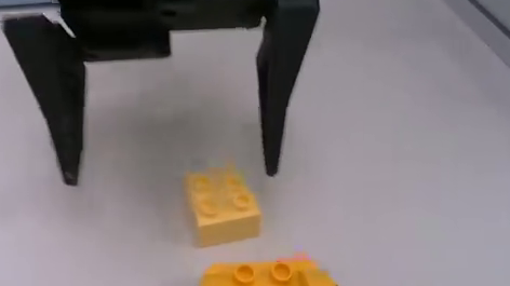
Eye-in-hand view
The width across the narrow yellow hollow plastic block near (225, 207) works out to 33 mm.
